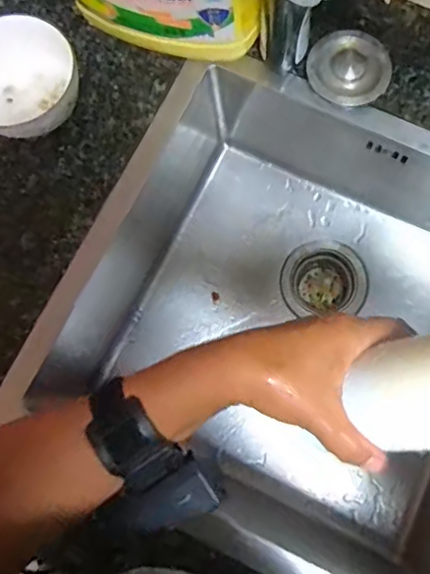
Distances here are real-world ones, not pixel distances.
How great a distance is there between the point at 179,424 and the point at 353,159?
1.490 feet

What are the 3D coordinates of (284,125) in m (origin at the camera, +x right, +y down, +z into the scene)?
(0.095, -0.221, 0.750)

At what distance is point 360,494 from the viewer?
0.691 metres

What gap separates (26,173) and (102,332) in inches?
7.53

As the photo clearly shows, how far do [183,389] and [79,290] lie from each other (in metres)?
0.238

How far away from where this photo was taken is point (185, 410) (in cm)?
36.0

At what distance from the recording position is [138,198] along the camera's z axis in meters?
0.578

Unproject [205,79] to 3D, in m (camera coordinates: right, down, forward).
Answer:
(-0.009, -0.224, 0.592)

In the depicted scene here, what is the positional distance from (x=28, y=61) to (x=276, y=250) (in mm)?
371

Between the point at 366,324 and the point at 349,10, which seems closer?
the point at 366,324

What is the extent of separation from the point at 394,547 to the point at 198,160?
19.92 inches

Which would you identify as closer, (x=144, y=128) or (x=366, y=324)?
(x=366, y=324)

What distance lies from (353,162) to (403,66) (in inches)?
6.11

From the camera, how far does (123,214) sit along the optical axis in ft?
1.862

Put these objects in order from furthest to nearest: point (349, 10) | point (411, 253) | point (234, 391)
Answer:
point (411, 253) > point (349, 10) > point (234, 391)

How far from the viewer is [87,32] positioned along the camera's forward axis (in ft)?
1.968

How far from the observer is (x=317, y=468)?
2.309 feet

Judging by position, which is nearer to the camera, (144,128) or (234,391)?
(234,391)

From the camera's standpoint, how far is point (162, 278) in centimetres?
75.2

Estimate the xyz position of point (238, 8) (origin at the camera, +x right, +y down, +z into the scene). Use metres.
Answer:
(0.021, -0.252, 0.488)

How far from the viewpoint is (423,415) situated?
0.346m

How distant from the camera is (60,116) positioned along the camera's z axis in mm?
540

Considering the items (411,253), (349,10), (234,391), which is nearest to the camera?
(234,391)
